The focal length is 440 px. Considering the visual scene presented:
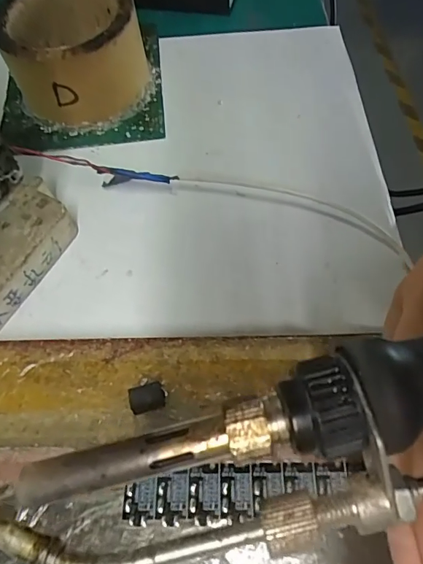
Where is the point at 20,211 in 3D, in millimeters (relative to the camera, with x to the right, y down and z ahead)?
(-113, -42, 260)

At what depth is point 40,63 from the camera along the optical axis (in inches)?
10.75

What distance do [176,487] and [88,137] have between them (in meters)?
0.252

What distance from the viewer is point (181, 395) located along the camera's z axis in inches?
8.38

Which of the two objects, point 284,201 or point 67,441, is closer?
point 67,441

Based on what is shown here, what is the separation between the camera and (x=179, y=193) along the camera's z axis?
0.289 metres

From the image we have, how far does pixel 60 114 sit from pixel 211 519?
0.915 feet

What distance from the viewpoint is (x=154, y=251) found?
0.269 m

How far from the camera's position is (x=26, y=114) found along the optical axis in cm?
33.1

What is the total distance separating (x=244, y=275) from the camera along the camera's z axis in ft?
0.843

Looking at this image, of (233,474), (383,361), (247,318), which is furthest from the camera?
(247,318)

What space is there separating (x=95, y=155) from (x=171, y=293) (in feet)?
0.421

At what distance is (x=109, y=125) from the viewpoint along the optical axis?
0.319 m

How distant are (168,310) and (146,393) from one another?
0.182 feet

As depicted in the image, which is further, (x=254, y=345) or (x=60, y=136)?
(x=60, y=136)

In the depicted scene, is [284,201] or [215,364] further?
[284,201]

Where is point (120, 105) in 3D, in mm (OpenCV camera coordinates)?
(-66, -129, 317)

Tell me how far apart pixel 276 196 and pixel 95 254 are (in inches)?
4.71

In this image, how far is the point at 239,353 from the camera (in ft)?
0.726

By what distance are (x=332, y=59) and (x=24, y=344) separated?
0.313 metres

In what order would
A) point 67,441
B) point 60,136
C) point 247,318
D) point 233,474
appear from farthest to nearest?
point 60,136 → point 247,318 → point 67,441 → point 233,474

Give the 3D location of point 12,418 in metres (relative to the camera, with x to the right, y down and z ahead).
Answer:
(-0.094, 0.065, 0.213)

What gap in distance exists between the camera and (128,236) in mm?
275
